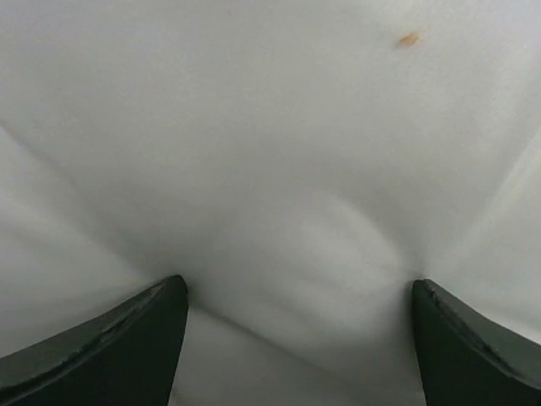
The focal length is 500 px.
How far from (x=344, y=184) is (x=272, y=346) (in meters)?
0.054

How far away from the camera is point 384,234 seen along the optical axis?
0.461 feet

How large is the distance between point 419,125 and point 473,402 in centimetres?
7.4

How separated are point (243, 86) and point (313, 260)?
0.050 metres

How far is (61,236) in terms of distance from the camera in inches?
5.29

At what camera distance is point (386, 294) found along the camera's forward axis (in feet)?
0.475

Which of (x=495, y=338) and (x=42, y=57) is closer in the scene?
(x=495, y=338)

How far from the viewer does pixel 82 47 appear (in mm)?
123

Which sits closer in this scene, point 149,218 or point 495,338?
point 495,338

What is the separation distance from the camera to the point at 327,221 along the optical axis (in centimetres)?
13.7

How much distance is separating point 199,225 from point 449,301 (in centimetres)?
6.8

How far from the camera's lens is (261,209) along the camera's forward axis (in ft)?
0.442

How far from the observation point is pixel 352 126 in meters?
0.130

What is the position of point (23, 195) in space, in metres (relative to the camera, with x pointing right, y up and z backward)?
(-0.062, 0.002, -0.131)

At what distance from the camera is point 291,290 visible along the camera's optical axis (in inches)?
5.51

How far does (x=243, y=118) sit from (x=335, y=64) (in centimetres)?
2.7

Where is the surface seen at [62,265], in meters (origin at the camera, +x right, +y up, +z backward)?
(-0.055, -0.017, -0.136)

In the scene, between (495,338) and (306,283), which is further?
(306,283)

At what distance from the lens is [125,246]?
0.454ft

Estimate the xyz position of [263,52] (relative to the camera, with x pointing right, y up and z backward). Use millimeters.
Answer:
(-1, 37, -125)

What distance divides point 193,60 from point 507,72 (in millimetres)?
84
